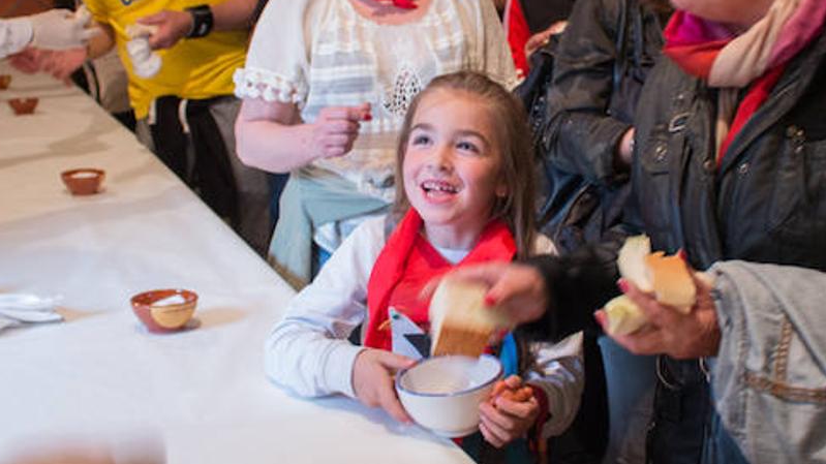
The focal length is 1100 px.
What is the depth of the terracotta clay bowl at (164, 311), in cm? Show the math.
Endpoints: (130, 304), (198, 304)
Physical size ~ 12.4 cm
Size in the image = 198 - 130 = 68 px
Depth = focal length * physical size / size in the image = 1100 * 12.4 / 68 = 200.6 cm
